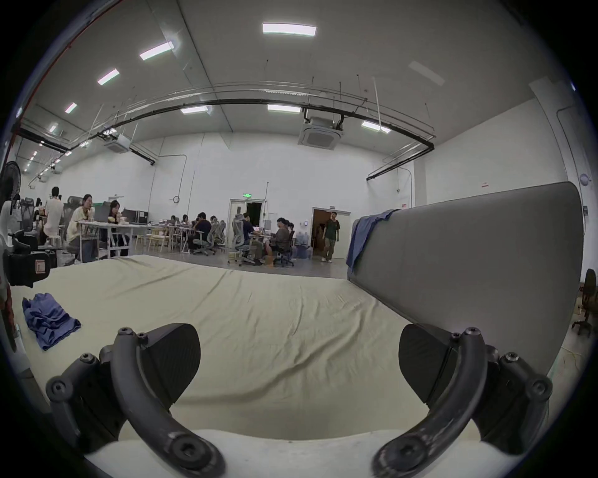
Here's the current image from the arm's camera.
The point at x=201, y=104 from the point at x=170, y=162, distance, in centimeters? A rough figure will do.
Around 517 centimeters.
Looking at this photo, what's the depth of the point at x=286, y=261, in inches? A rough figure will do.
About 190 inches.
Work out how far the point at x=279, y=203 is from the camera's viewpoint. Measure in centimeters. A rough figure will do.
The camera is 724 centimeters from the point at x=279, y=203.
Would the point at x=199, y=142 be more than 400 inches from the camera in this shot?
No
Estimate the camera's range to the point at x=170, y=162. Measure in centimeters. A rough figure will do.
Looks like 656 centimeters.
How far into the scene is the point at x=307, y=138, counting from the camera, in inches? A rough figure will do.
It's roughly 160 inches from the lens.
